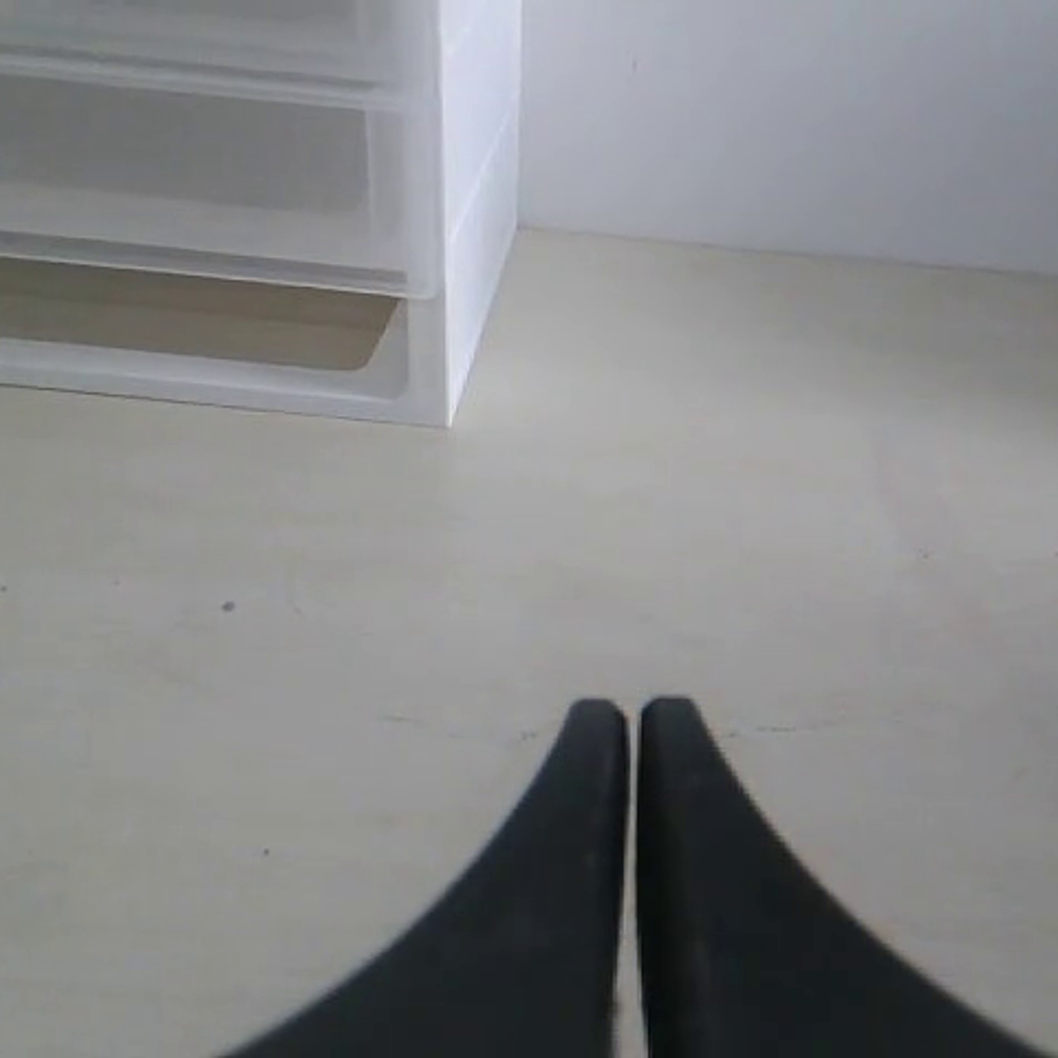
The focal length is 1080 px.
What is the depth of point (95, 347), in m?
0.497
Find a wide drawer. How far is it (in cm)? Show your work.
Position in the image: (221, 181)
Edge pixels: (179, 255), (194, 97)
Span in the image = sqrt((194 - 179)**2 + (255 - 97)**2) = 159 px
Actual span ~ 6.5 cm
Depth = focal length * actual span / span in the image = 1080 * 6.5 / 159 = 44.2 cm
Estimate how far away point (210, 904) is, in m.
0.283
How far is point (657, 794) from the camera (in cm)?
9.5
